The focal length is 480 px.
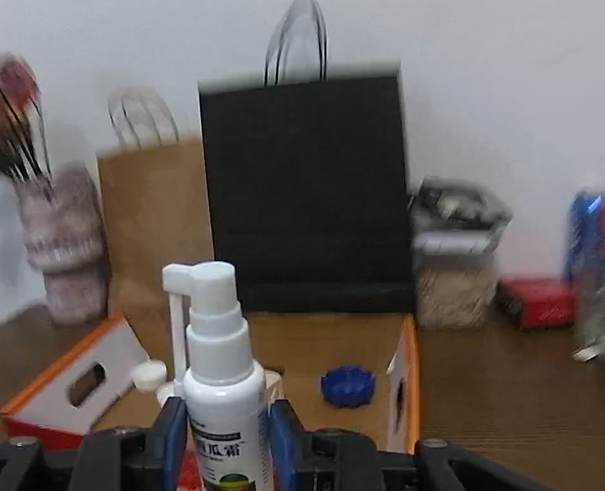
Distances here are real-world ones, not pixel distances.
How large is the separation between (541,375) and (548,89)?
15.12 inches

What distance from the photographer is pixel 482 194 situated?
2.034 ft

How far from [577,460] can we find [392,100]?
0.415m

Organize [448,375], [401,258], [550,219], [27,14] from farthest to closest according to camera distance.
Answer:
[27,14]
[550,219]
[401,258]
[448,375]

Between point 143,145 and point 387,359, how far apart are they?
1.486 ft

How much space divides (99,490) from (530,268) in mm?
701

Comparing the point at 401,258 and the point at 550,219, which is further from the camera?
the point at 550,219

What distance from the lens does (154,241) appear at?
677 mm

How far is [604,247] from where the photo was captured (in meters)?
0.567

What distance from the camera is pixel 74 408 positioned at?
1.319 feet

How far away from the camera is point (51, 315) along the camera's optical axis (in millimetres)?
709

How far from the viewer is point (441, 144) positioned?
0.637 meters

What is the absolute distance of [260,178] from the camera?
23.02 inches

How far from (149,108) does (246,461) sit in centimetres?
67.0

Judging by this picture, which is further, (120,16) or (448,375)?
(120,16)

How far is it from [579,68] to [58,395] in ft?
2.494

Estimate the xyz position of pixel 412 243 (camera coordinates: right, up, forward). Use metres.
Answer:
(0.134, 0.004, 0.569)

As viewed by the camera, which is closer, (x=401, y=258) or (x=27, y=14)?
(x=401, y=258)

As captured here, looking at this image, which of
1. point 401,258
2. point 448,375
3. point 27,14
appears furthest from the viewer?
point 27,14

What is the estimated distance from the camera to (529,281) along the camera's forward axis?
24.92 inches

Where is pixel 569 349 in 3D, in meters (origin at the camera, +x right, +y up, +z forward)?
(0.329, -0.114, 0.506)

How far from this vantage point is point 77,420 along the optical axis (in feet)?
1.317

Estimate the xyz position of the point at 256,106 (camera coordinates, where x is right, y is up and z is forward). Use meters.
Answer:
(-0.052, 0.171, 0.565)
